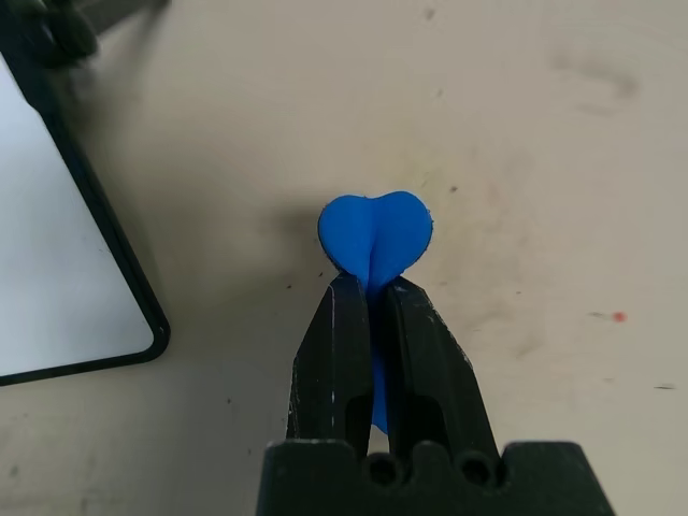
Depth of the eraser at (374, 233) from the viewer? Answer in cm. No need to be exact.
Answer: 12 centimeters.
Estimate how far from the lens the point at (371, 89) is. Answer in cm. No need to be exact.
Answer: 16 centimeters.
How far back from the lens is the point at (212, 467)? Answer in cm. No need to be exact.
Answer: 15 centimeters.
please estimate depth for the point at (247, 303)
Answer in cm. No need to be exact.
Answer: 15 centimeters.
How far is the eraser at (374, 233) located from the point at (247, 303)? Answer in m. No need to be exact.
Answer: 0.06 meters.
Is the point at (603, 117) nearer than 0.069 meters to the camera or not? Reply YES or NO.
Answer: NO.
